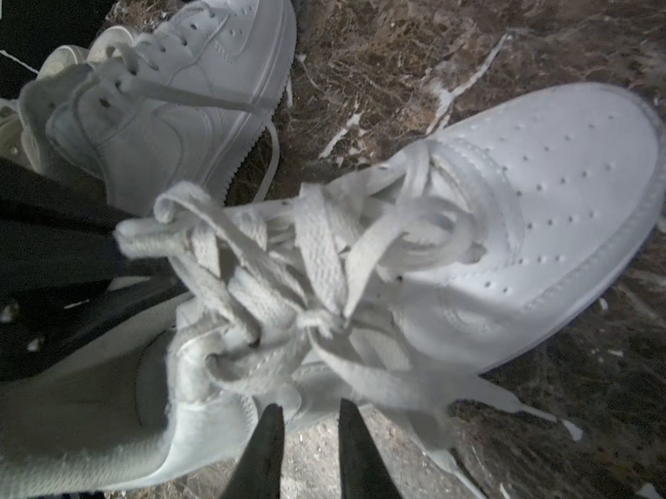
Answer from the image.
From the lens, the white sneaker near (536,207) is about ten centimetres away.
Point (178,50) lies at roughly sixteen centimetres from the camera.
From the lens, point (280,432) is about eight centimetres away.
The extra depth of point (18,16) over point (183,437) is twenty-five centimetres.
